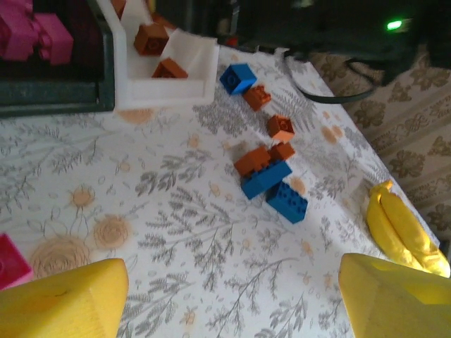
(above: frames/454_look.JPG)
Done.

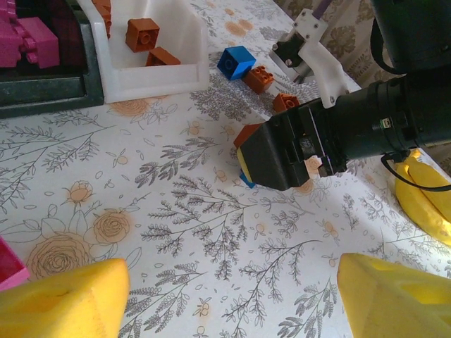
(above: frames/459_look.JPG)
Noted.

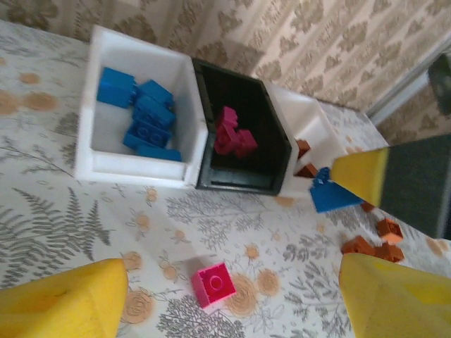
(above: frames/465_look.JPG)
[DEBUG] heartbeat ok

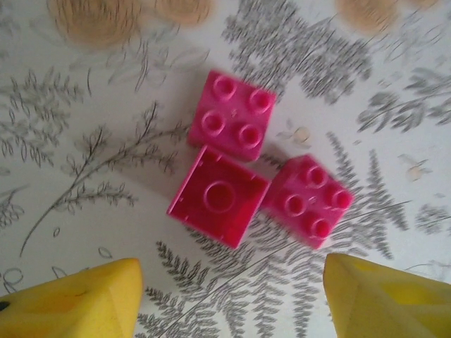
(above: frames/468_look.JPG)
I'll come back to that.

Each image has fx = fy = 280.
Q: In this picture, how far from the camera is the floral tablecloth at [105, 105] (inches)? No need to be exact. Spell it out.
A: Five inches
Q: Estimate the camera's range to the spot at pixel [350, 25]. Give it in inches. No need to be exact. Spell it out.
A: Six inches
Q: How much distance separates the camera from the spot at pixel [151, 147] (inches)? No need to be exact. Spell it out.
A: Five inches
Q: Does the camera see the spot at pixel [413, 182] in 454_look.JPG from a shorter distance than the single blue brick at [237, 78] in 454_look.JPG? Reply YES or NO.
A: NO
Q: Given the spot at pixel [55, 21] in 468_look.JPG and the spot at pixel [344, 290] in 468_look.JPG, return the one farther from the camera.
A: The spot at pixel [55, 21] in 468_look.JPG
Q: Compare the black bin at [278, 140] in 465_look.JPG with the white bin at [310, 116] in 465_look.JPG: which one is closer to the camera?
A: The black bin
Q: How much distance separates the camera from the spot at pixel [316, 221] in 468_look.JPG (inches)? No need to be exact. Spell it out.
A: Five inches
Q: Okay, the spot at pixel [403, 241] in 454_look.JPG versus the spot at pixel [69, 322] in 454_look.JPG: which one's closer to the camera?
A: The spot at pixel [69, 322] in 454_look.JPG
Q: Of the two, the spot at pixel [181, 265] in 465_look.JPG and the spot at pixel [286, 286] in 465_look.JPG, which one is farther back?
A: The spot at pixel [286, 286] in 465_look.JPG
